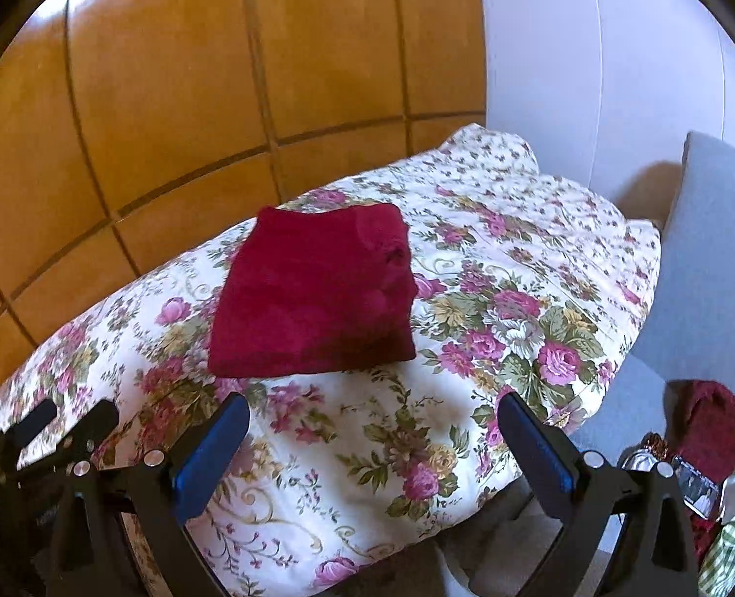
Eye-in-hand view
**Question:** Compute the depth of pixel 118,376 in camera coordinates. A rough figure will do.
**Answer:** It's 30 cm away.

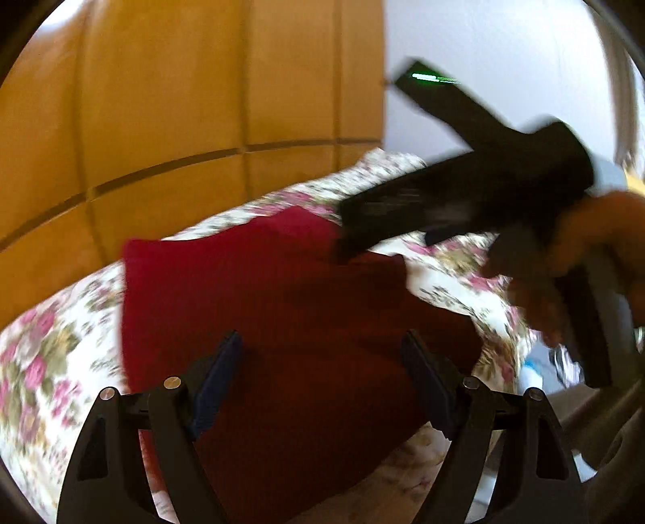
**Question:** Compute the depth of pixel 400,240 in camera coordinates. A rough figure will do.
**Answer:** It's 40 cm away.

